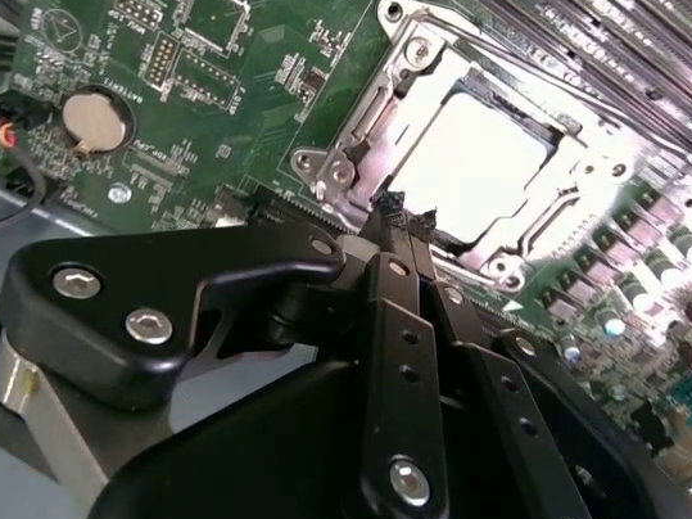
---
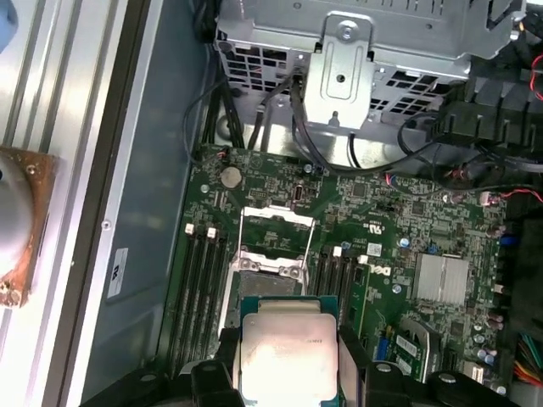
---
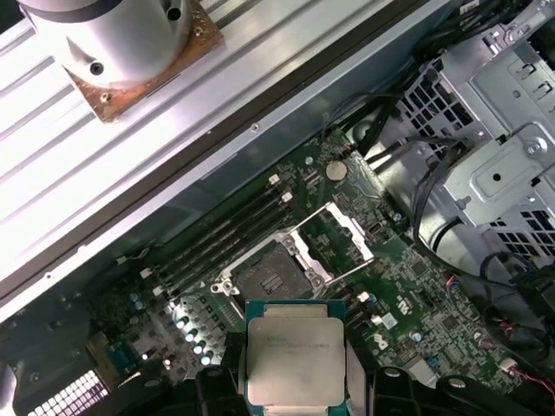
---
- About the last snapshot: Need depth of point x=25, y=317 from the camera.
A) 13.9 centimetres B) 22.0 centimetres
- B
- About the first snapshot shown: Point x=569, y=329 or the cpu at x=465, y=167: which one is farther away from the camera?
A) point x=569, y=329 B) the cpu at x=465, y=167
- A
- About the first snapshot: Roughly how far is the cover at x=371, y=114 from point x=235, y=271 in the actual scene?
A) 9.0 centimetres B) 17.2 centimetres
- A
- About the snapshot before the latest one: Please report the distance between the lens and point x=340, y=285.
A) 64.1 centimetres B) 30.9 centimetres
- B
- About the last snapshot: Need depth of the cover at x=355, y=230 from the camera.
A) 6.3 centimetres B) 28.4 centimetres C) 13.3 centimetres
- B
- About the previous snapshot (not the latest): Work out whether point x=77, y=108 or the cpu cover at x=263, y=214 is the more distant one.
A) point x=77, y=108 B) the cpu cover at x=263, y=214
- A
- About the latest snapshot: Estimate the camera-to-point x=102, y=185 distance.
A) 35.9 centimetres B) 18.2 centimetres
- A
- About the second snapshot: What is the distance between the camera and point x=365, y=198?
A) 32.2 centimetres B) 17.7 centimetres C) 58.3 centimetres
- A
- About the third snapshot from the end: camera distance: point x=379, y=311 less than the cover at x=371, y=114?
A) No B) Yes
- B
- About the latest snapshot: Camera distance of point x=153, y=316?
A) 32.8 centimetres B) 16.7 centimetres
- A
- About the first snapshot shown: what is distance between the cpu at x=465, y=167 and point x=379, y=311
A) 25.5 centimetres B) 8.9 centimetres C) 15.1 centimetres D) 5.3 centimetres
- B
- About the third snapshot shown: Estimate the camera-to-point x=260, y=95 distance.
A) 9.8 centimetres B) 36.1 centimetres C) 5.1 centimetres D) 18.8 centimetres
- D
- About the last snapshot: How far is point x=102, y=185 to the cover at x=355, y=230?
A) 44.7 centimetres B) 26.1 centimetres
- B
